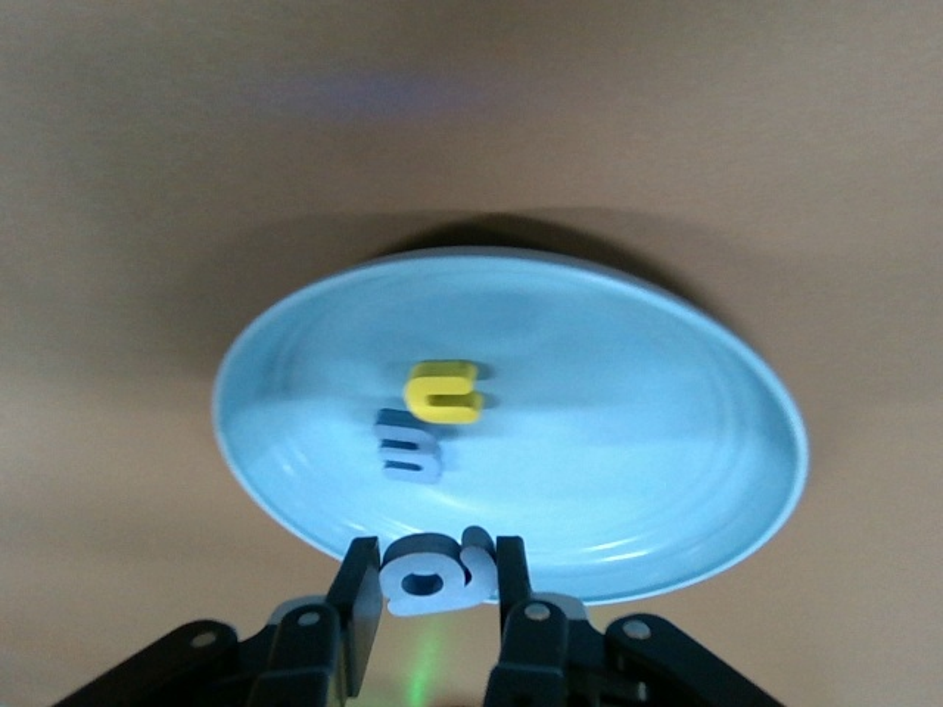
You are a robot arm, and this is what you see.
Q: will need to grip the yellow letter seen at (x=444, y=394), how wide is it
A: 1.0 in
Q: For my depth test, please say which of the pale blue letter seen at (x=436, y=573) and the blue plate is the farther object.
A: The blue plate
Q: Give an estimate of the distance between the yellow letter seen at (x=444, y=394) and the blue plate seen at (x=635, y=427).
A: 2.6 in
